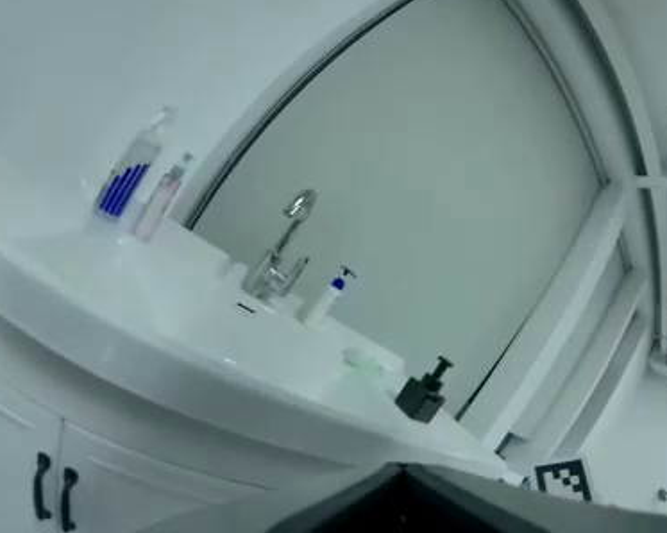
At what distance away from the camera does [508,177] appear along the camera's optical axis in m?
1.09

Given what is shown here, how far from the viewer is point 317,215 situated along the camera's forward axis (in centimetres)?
90.5

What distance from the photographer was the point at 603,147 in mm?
1183

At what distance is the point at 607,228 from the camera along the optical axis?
1.16 metres

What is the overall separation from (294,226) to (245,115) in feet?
1.08

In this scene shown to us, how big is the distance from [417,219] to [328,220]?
340 millimetres

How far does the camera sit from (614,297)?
61.63 inches

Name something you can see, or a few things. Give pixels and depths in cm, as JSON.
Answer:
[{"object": "faucet", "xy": [292, 233], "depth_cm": 63.3}]

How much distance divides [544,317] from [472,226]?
0.74 meters

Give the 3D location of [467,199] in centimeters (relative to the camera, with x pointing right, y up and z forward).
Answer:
(53.7, 30.2, 104.6)

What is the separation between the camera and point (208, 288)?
554 millimetres

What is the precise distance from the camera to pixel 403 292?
1034 millimetres

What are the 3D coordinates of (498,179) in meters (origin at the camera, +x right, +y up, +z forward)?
(0.702, 0.425, 1.073)

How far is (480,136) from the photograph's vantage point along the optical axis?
1018 millimetres

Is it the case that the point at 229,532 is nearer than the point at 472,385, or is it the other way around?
the point at 229,532

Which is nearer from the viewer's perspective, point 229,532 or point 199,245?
point 229,532

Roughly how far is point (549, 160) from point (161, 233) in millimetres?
1665

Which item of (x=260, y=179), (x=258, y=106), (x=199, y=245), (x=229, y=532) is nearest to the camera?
(x=229, y=532)
